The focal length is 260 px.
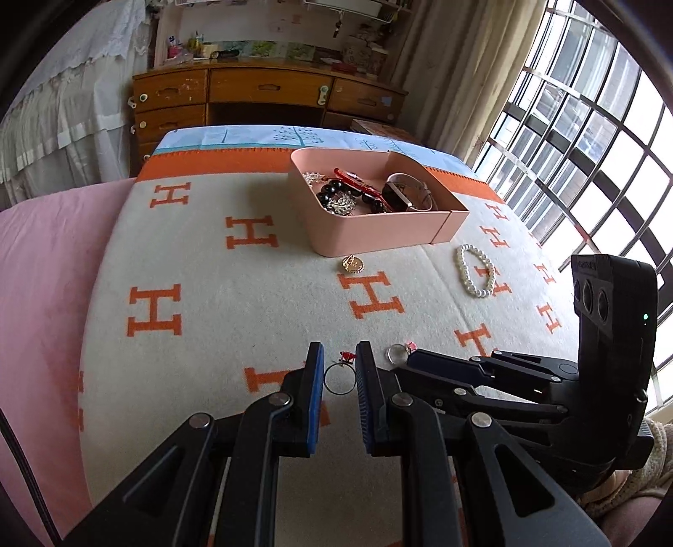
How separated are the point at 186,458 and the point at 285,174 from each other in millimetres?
304

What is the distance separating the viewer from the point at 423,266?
0.816 ft

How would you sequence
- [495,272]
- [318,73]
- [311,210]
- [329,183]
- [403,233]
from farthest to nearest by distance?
[318,73]
[495,272]
[329,183]
[403,233]
[311,210]

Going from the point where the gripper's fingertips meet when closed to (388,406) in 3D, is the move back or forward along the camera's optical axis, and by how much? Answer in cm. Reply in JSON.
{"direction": "back", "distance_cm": 5.5}

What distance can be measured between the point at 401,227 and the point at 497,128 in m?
0.999

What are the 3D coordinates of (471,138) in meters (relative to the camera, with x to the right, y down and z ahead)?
(0.441, -0.475, 0.652)

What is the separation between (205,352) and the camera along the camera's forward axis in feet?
0.491

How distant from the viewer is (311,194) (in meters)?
0.204

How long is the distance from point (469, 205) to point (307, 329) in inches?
14.02

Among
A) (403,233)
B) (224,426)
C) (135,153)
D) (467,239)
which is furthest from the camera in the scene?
(135,153)

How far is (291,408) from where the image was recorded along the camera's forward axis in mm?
77

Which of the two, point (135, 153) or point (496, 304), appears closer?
point (496, 304)

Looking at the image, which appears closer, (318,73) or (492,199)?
(492,199)

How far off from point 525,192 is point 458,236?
70.3 centimetres

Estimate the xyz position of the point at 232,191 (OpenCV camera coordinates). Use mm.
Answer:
(-111, -102, 253)

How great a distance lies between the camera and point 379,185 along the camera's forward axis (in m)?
0.325

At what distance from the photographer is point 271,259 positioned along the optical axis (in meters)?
0.208

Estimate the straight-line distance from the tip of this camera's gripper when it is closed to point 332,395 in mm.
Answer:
42

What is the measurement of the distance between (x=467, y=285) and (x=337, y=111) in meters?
0.993

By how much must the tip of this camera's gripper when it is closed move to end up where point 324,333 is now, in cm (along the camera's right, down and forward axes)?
(-0.7, -0.1, 5.0)

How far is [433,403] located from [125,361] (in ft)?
0.645

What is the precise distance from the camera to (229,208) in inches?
9.25

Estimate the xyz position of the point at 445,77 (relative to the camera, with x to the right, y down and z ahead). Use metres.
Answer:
(0.428, -0.807, 0.690)

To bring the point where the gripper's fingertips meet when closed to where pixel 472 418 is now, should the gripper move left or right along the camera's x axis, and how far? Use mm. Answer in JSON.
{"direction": "right", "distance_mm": 44}

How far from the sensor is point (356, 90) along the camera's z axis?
0.839 meters

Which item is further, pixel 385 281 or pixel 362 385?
pixel 385 281

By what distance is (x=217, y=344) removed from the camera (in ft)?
0.511
